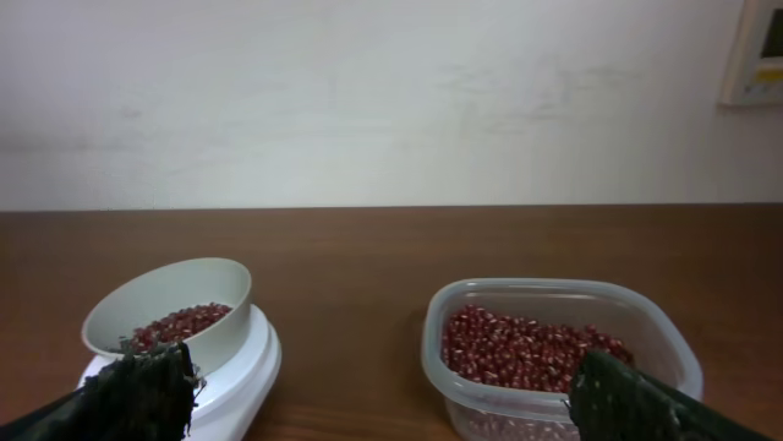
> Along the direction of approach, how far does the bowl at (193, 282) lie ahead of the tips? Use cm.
About 23.3 centimeters.
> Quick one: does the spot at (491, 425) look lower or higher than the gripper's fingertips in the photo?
Lower.
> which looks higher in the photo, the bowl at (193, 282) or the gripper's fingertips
The bowl at (193, 282).
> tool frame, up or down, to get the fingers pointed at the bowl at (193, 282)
Down.
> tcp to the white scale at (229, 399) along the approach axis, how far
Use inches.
About 5.2 inches.
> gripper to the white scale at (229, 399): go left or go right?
Left.
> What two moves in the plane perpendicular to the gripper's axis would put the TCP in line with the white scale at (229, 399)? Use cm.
Left 11.6 centimeters; down 16.6 centimeters.
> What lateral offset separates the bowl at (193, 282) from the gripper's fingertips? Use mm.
Left 179 millimeters.
